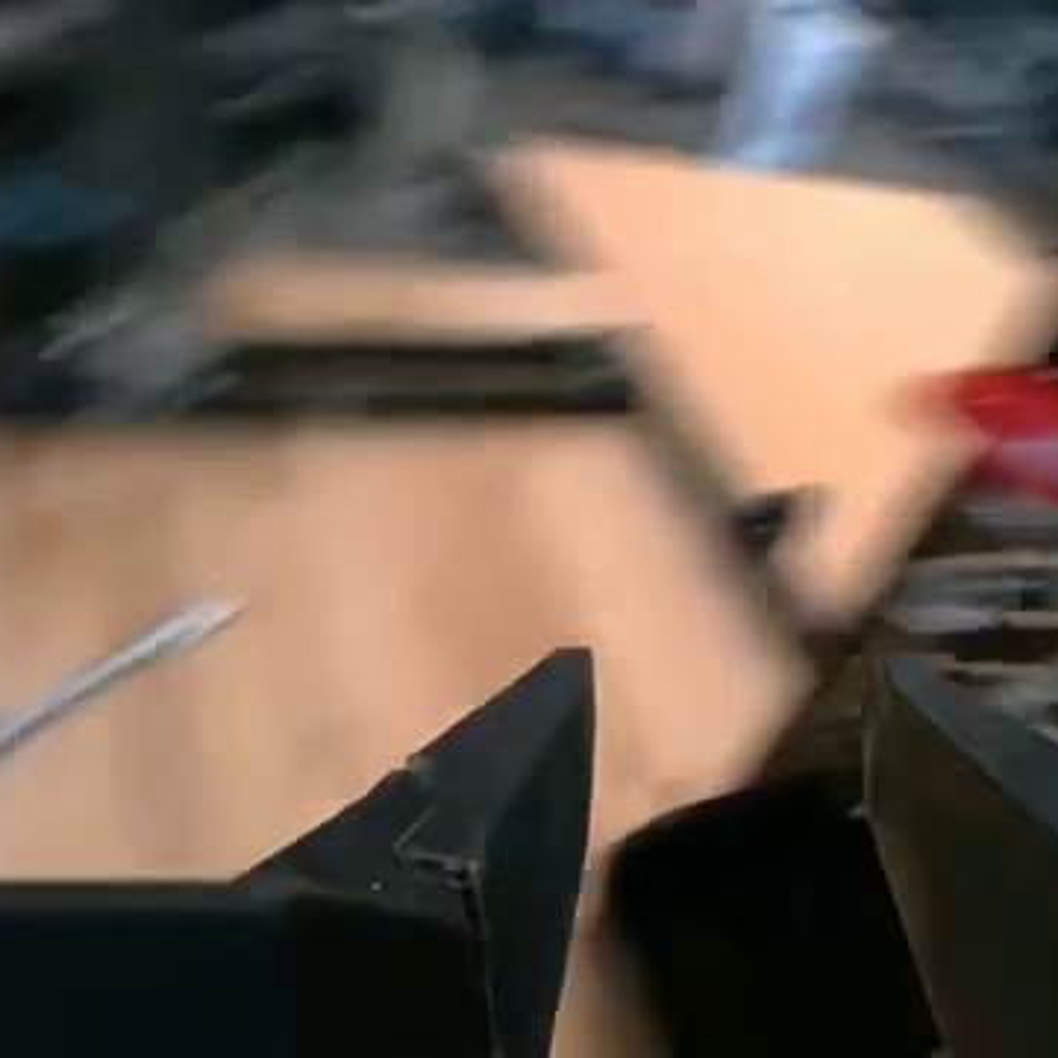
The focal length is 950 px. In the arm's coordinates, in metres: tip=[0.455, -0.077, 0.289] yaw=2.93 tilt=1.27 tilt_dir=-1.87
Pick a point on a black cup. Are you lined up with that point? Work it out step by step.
Black cup: at (733, 912)
Going straight down, the gripper lands: below the picture
Offset right in the picture ≈ 0.103 m
Offset up in the picture ≈ 0.125 m
Picture right, in the arm's axes = (cos(yaw), sin(yaw)) = (cos(2.93), sin(2.93)) = (-0.978, 0.210)
Picture up, in the arm's axes = (-sin(yaw), cos(yaw)) = (-0.210, -0.978)
Move = offset right × picture right + offset up × picture up = 0.103 × (-0.978, 0.210) + 0.125 × (-0.210, -0.978) = (-0.127, -0.101) m
Goal = tip + move = (0.455, -0.077) + (-0.127, -0.101) = (0.328, -0.178) m
Distance to move = √((-0.127)² + (-0.101)²) = 0.162 m
Lined up (within 0.02 m)? 0.162 ≥ 0.02, so no
